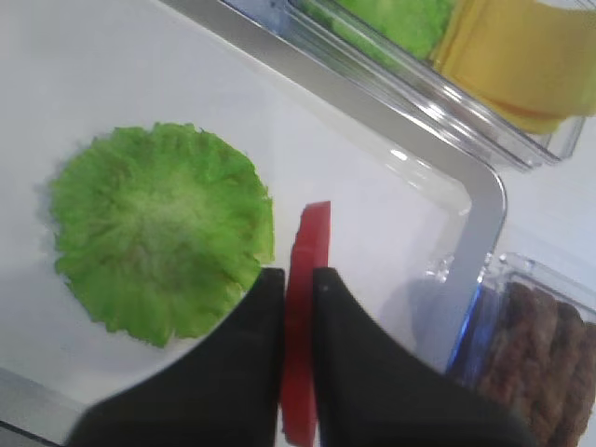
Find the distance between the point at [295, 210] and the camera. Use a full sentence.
The point at [295, 210] has a depth from the camera of 294 mm.
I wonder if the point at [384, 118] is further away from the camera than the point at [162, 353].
Yes
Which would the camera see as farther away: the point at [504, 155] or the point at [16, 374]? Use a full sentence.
As for the point at [504, 155] and the point at [16, 374], the farther away is the point at [504, 155].
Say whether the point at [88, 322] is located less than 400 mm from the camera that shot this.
Yes
